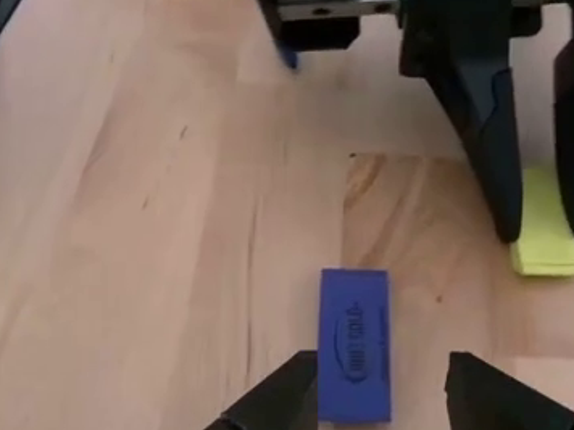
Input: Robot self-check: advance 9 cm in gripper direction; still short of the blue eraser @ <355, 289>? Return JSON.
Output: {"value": false}
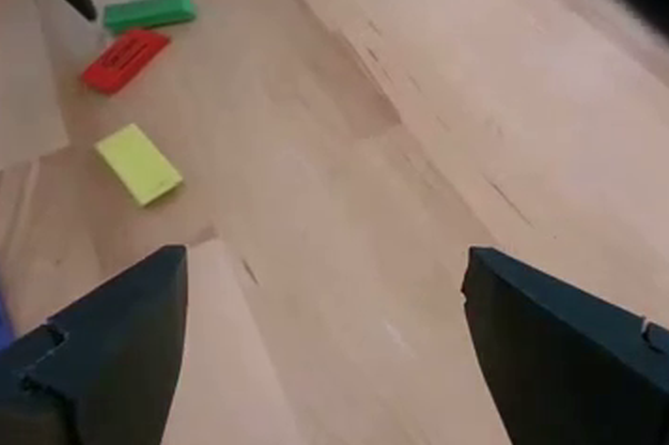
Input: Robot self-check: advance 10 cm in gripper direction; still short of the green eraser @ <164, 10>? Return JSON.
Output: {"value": true}
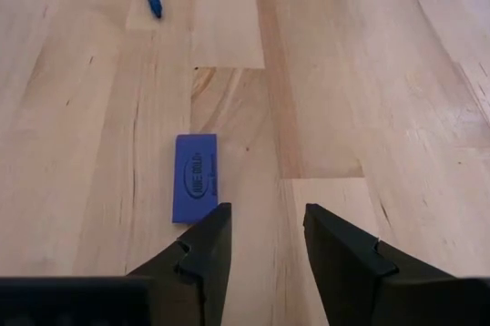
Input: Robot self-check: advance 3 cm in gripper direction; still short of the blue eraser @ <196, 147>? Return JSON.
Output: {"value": true}
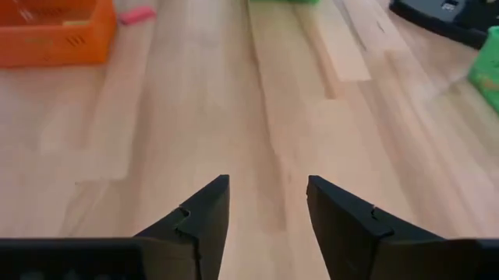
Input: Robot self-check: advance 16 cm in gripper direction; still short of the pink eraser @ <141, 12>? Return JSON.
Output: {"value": true}
